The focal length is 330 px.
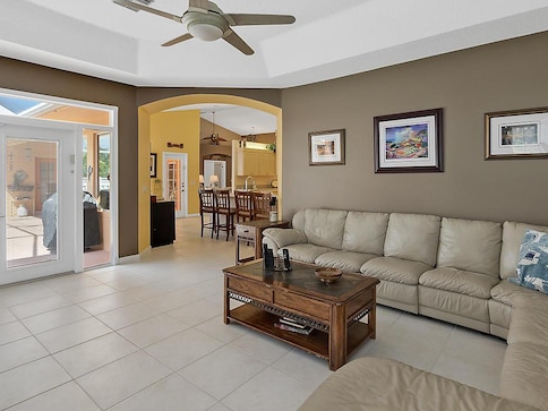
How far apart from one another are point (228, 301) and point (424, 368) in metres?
1.68

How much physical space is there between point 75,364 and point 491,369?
3.02m

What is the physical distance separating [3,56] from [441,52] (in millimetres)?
5098

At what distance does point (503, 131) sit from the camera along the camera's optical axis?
3.32 m

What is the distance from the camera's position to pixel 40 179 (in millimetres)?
4524

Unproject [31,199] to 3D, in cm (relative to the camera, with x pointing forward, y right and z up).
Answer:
(447, -314, 9)

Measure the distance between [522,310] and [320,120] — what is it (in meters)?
3.45

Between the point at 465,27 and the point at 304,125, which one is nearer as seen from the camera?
the point at 465,27

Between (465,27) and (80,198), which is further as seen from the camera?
(80,198)

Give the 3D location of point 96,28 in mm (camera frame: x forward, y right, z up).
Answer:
(3942, -2119, 2130)

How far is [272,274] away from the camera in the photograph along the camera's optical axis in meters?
3.00

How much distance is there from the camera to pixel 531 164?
3.20 m

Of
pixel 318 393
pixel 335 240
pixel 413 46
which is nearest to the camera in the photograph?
pixel 318 393

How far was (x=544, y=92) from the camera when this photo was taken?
3060mm

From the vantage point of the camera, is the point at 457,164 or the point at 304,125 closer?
the point at 457,164

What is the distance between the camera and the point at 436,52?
360 cm

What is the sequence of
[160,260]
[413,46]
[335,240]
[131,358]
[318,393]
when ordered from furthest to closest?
[160,260]
[335,240]
[413,46]
[131,358]
[318,393]

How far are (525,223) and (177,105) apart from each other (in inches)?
208

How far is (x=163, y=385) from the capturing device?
233cm

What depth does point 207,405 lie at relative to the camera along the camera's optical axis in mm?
2132

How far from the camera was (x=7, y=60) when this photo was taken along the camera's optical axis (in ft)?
13.2

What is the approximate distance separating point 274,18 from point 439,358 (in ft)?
9.31

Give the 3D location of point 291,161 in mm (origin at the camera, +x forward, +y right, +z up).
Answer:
(5381, 297, 733)
